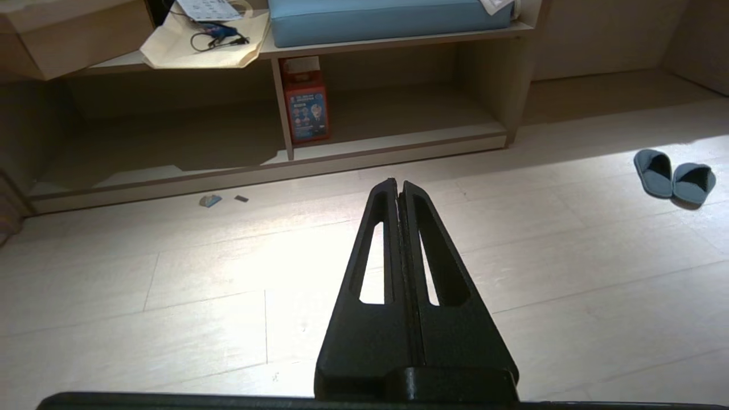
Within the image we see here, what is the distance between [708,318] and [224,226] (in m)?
1.248

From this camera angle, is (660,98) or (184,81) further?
(660,98)

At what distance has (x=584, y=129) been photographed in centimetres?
149.5

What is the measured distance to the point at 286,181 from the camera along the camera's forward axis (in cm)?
124.6

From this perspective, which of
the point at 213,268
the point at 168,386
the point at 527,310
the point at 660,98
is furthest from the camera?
the point at 660,98

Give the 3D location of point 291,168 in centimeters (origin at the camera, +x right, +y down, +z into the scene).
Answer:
(-24.8, -13.3, 122.9)

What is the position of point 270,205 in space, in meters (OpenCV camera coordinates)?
(-0.297, -0.010, 1.156)

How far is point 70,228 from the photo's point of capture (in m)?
1.090

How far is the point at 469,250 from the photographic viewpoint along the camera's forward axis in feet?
3.302

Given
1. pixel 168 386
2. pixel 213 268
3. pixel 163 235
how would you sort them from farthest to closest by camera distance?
pixel 163 235, pixel 213 268, pixel 168 386

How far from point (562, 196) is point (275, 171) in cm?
93.2

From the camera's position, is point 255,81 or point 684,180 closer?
point 684,180

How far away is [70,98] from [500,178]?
5.236 feet

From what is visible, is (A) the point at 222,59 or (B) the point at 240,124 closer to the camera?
(A) the point at 222,59

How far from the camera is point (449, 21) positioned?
1071mm

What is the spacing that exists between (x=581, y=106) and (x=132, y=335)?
186.3cm

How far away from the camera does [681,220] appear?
1091mm

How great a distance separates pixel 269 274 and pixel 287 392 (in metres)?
0.327

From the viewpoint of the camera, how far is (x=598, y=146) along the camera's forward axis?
139.9 centimetres

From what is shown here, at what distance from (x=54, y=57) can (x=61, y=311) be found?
1.961ft

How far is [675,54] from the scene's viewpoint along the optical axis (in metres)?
1.867

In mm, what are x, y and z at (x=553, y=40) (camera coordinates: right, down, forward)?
(886, -796, 1733)

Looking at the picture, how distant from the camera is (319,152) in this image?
125.5cm
